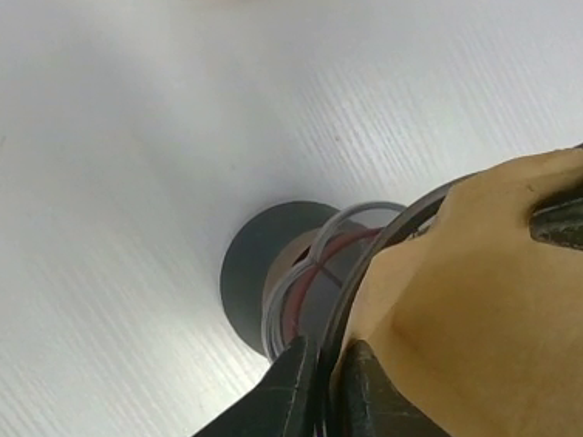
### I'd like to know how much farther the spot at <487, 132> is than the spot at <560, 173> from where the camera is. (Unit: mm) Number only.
234

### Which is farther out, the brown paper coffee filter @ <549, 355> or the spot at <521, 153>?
spot at <521, 153>

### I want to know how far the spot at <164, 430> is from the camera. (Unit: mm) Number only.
325

